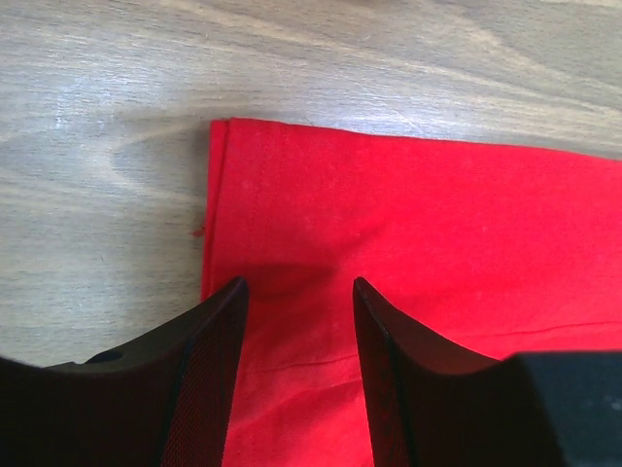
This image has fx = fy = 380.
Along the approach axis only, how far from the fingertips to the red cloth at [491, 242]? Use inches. 1.3
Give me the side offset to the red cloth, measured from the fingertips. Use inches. 3.6 right
